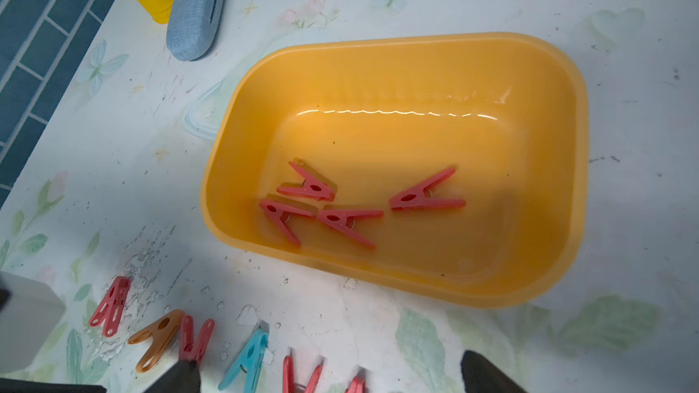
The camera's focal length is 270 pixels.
Question: As pictured, are the gripper fingers to the left or the right of the red clothespin @ (417, 197)?
Answer: left

Question: Express, in the camera's frame, the shift needed to bring the red clothespin @ (417, 197) to the location of the red peg @ (314, 189): left/right, up/down, forward/back. Round it.
Answer: 0.08 m to the left, 0.01 m up, 0.04 m forward

